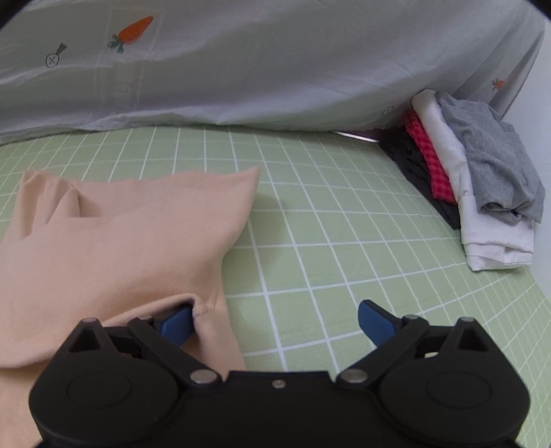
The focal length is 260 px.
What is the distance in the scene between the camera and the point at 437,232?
33.4 centimetres

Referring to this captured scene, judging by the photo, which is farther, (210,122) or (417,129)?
(417,129)

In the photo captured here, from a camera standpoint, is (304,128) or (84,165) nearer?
(84,165)

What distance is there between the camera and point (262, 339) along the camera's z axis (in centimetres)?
17.4

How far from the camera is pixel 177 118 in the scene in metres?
0.33

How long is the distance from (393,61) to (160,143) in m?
0.37

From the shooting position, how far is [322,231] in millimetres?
267

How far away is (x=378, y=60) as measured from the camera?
30.5 centimetres

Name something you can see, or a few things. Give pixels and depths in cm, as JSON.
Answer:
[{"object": "pale quilt", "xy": [276, 69], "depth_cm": 31.0}]

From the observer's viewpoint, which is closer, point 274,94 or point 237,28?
point 237,28

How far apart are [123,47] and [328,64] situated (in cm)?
29.8

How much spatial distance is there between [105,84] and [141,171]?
0.576 feet

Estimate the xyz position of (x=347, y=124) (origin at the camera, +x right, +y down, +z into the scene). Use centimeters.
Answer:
(11.8, -20.4, 41.6)

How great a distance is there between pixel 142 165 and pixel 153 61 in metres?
0.16

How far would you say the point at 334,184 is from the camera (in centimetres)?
33.6

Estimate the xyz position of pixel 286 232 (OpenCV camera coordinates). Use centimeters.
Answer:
(0.5, -0.7, 25.2)

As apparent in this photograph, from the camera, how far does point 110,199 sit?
0.705 ft

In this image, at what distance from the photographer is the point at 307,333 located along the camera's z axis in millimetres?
186
